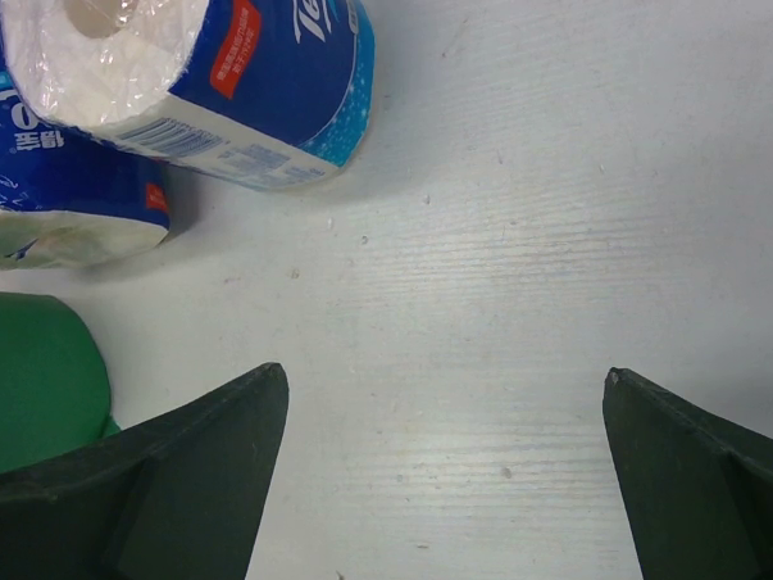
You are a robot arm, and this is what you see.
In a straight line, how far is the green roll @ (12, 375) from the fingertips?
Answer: About 0.260 metres from the green roll @ (12, 375).
